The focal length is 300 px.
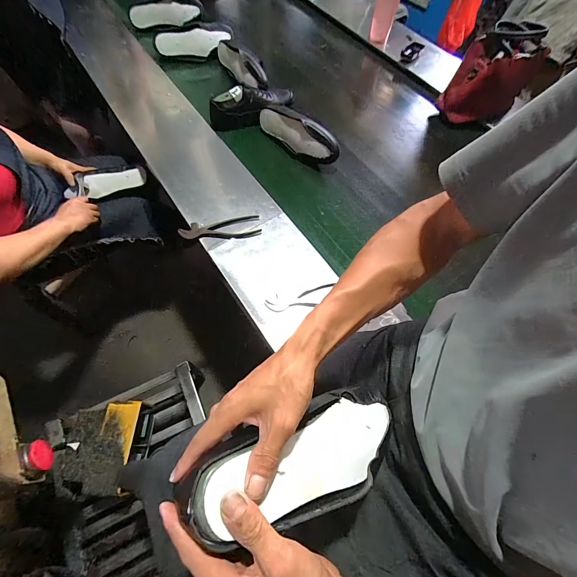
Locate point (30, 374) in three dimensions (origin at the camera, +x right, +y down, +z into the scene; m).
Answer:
(-1.009, 0.338, 1.176)

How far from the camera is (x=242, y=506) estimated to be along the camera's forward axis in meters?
0.243

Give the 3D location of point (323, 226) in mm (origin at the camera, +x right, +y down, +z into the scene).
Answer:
(93, -166, 808)

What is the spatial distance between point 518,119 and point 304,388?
0.945 feet

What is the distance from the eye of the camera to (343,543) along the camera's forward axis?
0.372 m

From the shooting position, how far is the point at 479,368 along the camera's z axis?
0.307 m

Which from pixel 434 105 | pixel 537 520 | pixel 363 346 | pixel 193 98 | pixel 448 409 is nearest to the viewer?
pixel 537 520

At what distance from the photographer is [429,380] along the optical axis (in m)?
0.357

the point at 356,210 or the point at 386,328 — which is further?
the point at 356,210

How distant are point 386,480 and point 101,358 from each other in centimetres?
130.0

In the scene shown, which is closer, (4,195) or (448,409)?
(448,409)

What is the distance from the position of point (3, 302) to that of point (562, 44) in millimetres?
2202

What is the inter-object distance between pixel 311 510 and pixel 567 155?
14.36 inches

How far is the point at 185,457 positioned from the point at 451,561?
0.329 m

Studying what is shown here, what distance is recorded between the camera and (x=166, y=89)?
3.341 ft

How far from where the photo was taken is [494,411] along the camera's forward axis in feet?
0.932

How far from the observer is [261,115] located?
91.3cm

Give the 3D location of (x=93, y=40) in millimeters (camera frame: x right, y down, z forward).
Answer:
(-780, -992, 1215)

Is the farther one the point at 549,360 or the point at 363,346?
the point at 363,346

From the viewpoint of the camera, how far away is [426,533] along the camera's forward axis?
0.362 meters

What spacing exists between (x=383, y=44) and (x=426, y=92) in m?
0.427

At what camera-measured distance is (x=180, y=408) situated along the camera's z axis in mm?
991

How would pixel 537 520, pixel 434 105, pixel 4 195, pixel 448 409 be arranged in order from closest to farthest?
pixel 537 520, pixel 448 409, pixel 4 195, pixel 434 105
